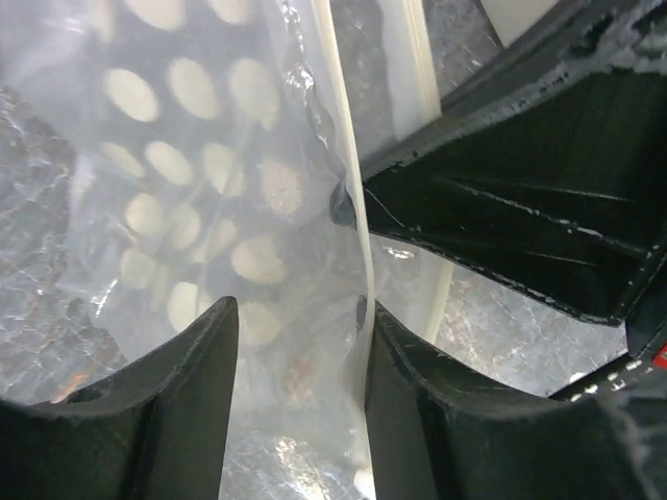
Seen from the camera, the point at (615, 239) lies at a depth of 98 millimeters.
Of the point at (175, 152) and the point at (662, 207), the more remote from the camera is the point at (175, 152).
Measured from the camera, the point at (424, 152) is 108 millimeters away.
Measured from the camera, the point at (93, 452) is 47 millimeters away.
Measured from the camera, the point at (394, 308) is 307 millimeters away.
The scene depth at the point at (78, 261) is 296 millimeters.
